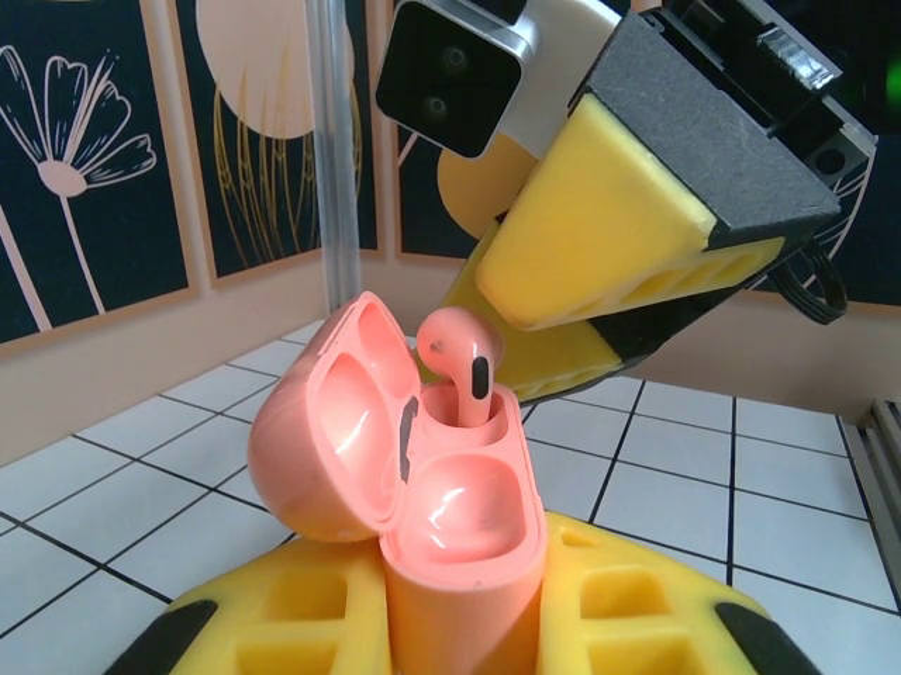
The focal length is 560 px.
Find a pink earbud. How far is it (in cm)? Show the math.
Position in the image: (458, 345)
Edge pixels: (438, 309), (491, 402)
Apparent span = sqrt((491 - 438)^2 + (402 - 309)^2) = 107 px
Actual span ≈ 2.0 cm
Depth = focal length * actual span / apparent span = 560 * 2.0 / 107 = 10.5 cm
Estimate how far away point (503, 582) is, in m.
0.07
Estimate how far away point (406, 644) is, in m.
0.07
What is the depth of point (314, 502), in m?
0.07
